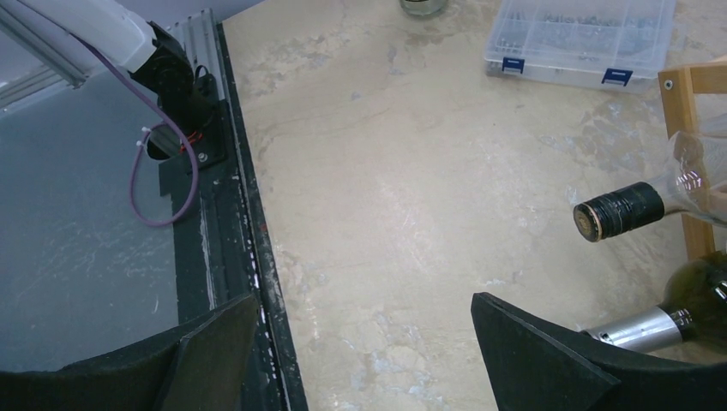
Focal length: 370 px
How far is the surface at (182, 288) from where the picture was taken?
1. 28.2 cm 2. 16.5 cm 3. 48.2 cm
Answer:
3
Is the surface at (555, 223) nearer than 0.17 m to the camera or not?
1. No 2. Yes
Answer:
1
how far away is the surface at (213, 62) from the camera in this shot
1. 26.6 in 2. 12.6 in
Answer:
1
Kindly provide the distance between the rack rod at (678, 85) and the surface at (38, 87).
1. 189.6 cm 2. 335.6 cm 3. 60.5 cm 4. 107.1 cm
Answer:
4
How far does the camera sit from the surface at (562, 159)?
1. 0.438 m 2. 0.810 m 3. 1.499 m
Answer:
1
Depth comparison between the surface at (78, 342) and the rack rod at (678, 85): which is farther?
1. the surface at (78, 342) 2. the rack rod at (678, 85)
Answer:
1
